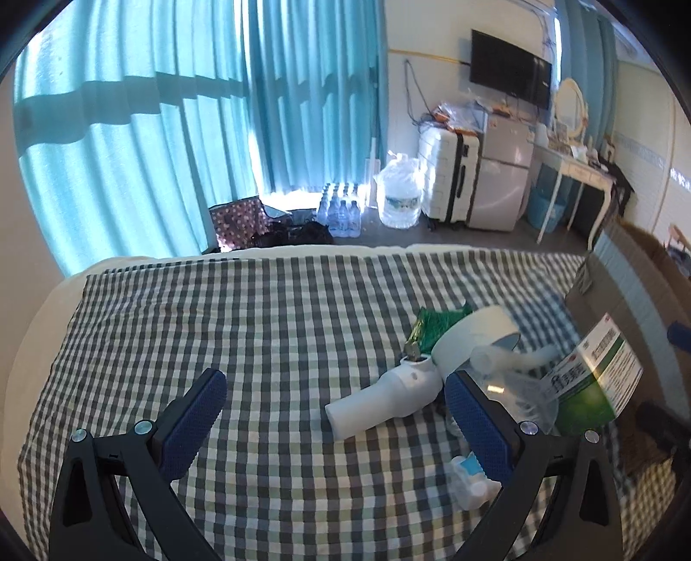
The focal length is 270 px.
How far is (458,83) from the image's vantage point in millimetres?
1209

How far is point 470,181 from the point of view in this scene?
1.35m

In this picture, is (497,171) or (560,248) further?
(560,248)

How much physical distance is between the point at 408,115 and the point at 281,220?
113.0 centimetres

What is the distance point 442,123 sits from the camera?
1.26 m

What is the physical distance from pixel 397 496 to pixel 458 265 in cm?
28.7

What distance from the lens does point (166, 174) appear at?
76.4 centimetres

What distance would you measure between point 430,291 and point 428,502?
23.0 centimetres

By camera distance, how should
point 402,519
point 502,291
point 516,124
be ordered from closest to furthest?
1. point 402,519
2. point 502,291
3. point 516,124

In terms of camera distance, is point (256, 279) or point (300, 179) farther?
point (300, 179)

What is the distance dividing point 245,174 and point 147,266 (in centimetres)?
153.8

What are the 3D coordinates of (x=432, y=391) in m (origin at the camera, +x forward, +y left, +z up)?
(0.198, -0.080, -0.078)

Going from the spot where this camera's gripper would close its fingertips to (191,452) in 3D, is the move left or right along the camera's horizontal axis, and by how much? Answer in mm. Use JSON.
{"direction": "left", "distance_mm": 49}

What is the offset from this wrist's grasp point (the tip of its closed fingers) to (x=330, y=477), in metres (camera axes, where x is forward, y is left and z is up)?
(0.044, 0.003, -0.108)

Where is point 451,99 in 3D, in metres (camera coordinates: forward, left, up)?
(1.307, -0.789, 1.326)

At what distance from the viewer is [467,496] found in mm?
133

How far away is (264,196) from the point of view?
1.89 metres

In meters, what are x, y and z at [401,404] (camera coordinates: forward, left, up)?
(0.195, -0.053, -0.086)

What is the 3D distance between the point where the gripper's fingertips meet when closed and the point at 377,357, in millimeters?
128

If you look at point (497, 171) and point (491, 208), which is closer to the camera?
point (497, 171)

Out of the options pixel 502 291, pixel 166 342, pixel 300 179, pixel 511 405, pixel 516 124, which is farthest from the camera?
pixel 300 179

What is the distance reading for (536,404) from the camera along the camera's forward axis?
0.17 metres

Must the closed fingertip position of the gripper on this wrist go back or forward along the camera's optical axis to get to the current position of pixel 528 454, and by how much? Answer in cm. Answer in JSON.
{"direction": "back", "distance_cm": 8.0}

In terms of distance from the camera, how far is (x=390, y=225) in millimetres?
1616

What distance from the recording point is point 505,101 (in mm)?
1201

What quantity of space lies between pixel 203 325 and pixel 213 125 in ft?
4.50

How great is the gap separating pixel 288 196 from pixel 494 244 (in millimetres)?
1512
